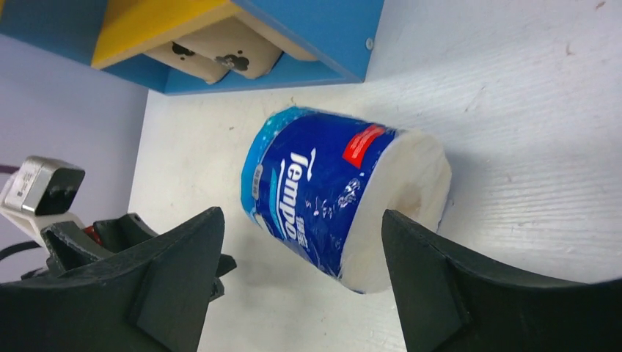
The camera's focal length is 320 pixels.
[request] What translation, in centimeters, carries the fingertip point onto the roll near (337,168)? Express it along the camera axes: x right, y down, z forward.
[reply] (1.8, -2.2, 2.0)
